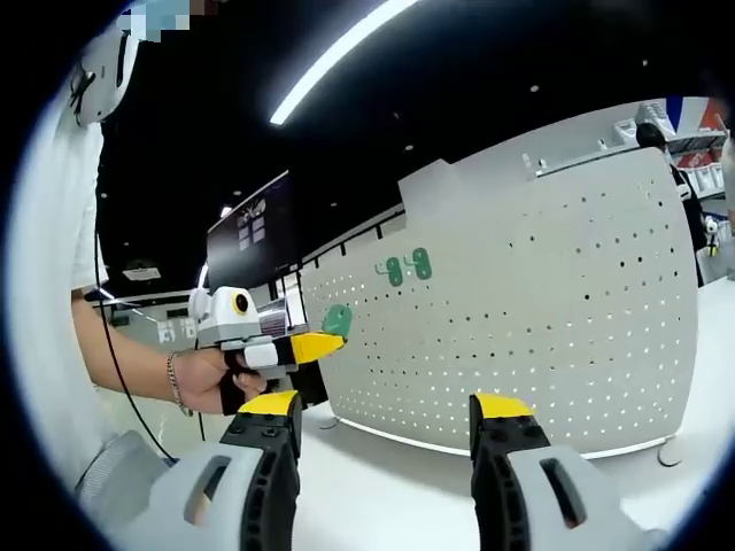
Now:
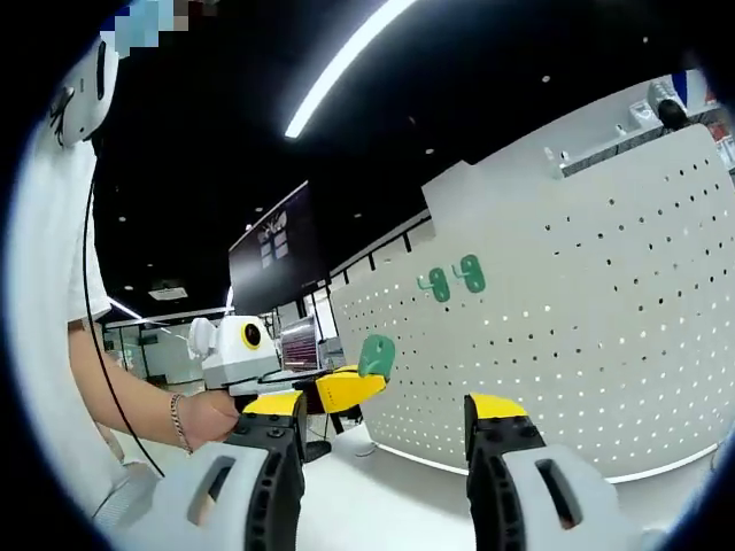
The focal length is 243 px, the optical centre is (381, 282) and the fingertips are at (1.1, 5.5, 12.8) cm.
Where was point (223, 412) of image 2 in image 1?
[215, 366]
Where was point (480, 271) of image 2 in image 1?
[428, 261]
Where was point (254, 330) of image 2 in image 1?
[243, 299]
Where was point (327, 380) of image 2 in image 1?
[300, 337]
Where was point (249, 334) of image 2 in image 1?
[239, 302]
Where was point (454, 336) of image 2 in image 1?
[410, 320]
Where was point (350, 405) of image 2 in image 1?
[314, 358]
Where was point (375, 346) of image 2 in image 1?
[337, 313]
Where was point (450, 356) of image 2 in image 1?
[409, 338]
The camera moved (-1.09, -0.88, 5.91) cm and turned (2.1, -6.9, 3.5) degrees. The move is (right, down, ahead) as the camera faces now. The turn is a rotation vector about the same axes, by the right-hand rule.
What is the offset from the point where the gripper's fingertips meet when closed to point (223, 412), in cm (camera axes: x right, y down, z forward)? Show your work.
Same point in image 1: (215, 366)
Lens distortion: too large to triangulate
Estimated depth ≈ 15.9 cm
Right of the camera ≈ -14.1 cm
Down from the camera ≈ 11.6 cm
From the fingertips = (right, down, depth) - fingertips = (-14.1, 11.6, 15.9) - (1.1, 5.5, 12.8) = (-15.2, 6.1, 3.1) cm
Is that point where the fingertips would close? no
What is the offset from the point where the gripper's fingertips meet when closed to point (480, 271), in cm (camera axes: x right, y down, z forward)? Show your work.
Same point in image 1: (428, 261)
Lens distortion: too large to triangulate
Estimated depth ≈ 26.4 cm
Right of the camera ≈ 11.4 cm
Down from the camera ≈ -1.3 cm
From the fingertips = (right, down, depth) - fingertips = (11.4, -1.3, 26.4) - (1.1, 5.5, 12.8) = (10.3, -6.8, 13.6) cm
Is that point where the fingertips would close? no
